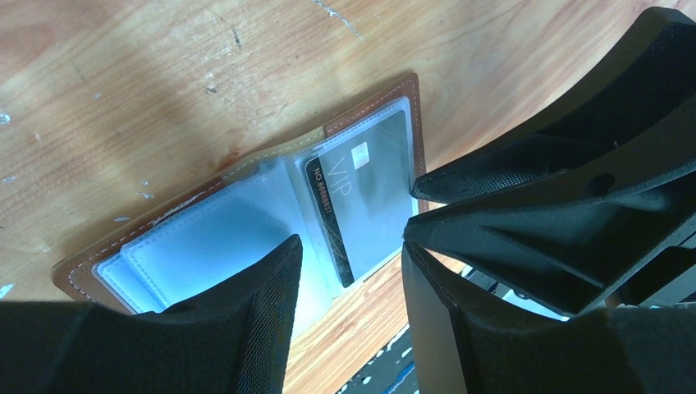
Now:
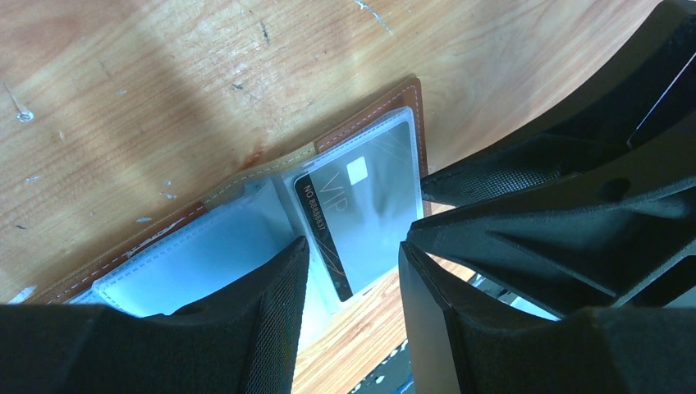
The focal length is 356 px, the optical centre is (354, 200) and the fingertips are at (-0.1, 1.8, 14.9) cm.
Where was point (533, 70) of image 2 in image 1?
[506, 73]
